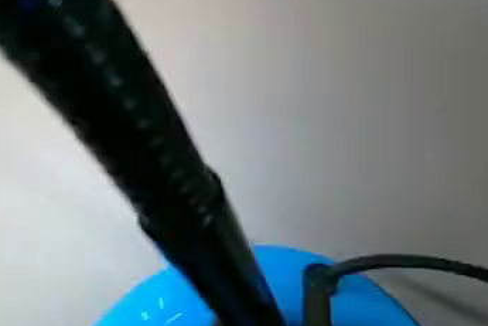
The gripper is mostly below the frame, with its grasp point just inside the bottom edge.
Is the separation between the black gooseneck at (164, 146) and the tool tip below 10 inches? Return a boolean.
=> True
